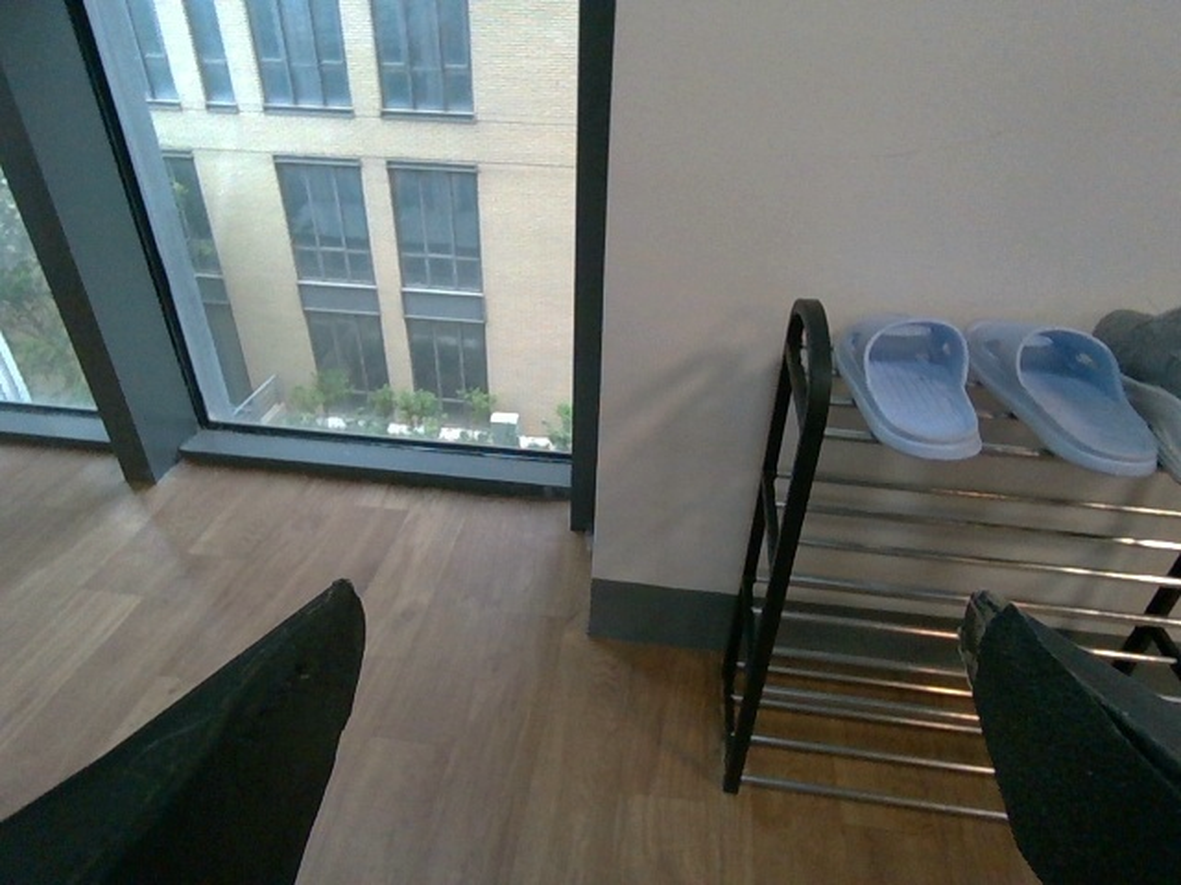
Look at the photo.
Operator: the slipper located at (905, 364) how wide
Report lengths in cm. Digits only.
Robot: 9
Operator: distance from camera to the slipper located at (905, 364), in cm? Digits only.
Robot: 63
